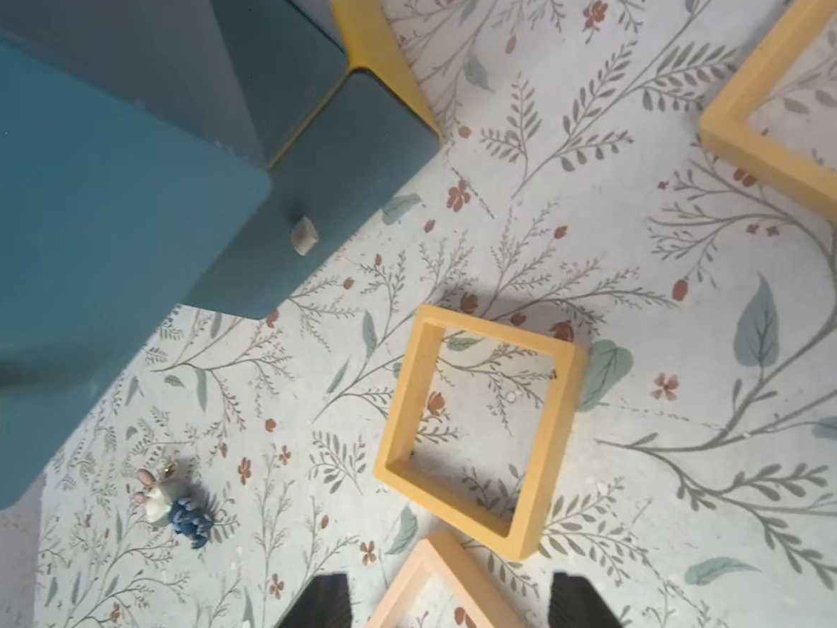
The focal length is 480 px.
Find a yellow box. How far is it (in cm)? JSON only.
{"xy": [512, 536], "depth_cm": 20.6}
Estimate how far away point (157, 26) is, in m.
0.107
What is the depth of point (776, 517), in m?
0.172
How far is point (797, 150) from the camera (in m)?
0.186
